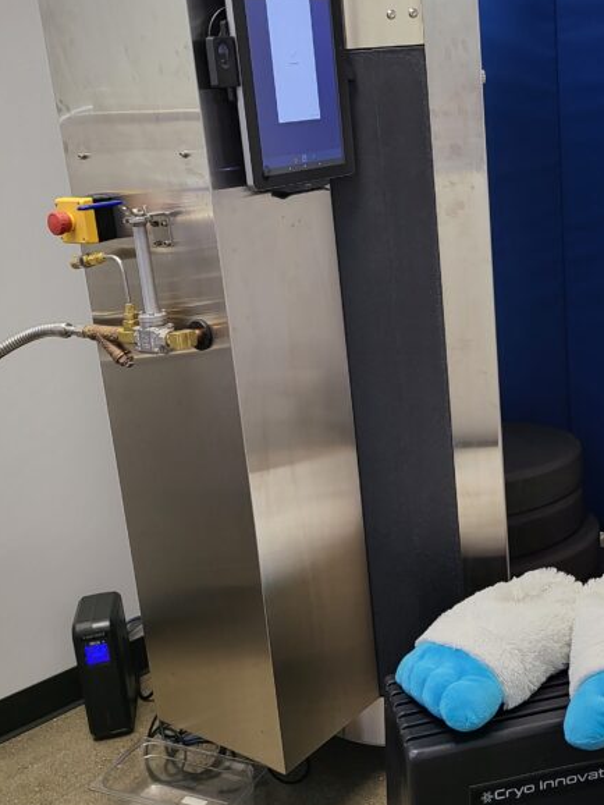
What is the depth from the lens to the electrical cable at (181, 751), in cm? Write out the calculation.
Edge pixels: (147, 730), (230, 770)
Actual size across the line of sight ≈ 19.3 cm
Size in the image = √((230 - 147)² + (770 - 730)²) = 92 px
Focal length ≈ 990 px
Depth = focal length × actual size / size in the image = 990 × 19.3 / 92 = 207.7 cm
